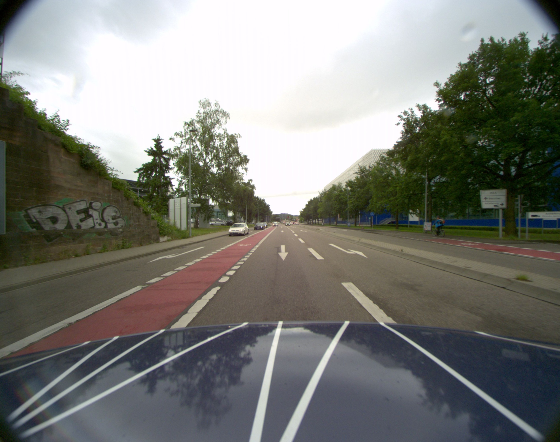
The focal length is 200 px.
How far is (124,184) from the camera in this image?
1069cm

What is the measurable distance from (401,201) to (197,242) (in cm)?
2748

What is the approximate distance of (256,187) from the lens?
2257 inches

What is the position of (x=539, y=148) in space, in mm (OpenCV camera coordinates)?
(15317, -4424, 11671)

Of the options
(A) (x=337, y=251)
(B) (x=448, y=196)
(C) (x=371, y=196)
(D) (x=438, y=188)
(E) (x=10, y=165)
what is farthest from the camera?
(C) (x=371, y=196)

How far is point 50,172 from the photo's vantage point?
7.42m

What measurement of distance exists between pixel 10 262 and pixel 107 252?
3.48 m

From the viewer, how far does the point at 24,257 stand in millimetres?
6593

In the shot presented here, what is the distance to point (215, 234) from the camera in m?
23.0

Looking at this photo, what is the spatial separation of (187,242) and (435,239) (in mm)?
21520

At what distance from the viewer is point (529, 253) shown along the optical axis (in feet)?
33.0

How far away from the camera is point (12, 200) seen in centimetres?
635

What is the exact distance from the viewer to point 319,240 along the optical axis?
52.9ft

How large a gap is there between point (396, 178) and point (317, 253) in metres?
30.1

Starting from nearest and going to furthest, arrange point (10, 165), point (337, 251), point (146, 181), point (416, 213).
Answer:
point (10, 165) < point (337, 251) < point (146, 181) < point (416, 213)

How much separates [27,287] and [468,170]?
22.6 m

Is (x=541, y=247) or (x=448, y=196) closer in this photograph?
(x=541, y=247)

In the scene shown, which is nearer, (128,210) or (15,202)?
(15,202)

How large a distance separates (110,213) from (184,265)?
571 cm

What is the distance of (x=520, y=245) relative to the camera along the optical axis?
1247cm

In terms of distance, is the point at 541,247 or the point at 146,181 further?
the point at 146,181

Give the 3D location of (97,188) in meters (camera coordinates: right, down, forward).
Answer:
(-8.69, -1.67, 9.33)

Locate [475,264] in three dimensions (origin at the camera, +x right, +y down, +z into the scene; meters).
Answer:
(7.62, 1.61, 7.70)
